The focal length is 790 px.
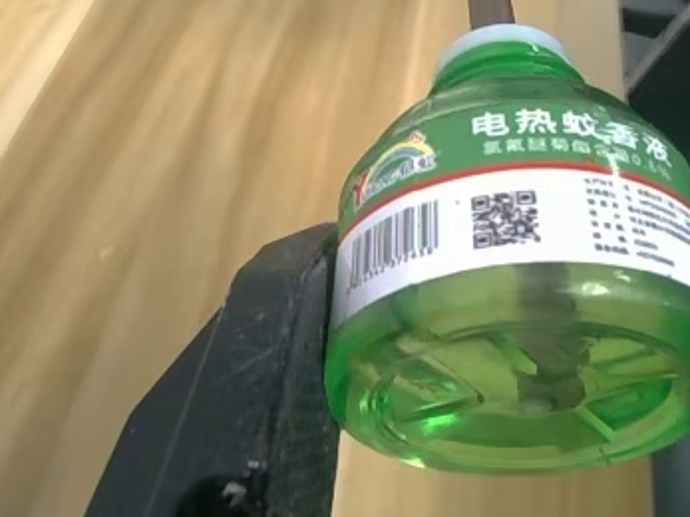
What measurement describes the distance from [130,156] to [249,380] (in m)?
0.236

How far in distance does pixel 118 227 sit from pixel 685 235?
0.229m

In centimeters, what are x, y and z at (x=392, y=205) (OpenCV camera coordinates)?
(0.5, -0.5, 7.7)

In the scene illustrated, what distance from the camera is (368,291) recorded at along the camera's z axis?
0.243ft

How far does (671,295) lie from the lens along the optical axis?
68 mm

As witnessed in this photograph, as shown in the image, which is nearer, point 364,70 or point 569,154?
point 569,154

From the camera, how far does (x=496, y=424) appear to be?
3.42 inches

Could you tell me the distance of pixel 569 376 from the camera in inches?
3.02

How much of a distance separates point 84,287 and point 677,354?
22.1 cm

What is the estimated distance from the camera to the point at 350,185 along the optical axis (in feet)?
0.285

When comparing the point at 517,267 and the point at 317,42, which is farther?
the point at 317,42

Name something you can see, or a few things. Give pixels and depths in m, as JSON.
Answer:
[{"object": "green bottle", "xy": [529, 285], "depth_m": 0.067}]

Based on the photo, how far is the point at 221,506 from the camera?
0.203ft

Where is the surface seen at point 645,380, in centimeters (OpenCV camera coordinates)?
(3.0, 1.2, 7.7)

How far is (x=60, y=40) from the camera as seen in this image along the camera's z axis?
0.314 meters

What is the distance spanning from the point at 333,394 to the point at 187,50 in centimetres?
26.1

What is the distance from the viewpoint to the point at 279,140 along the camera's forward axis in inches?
11.69
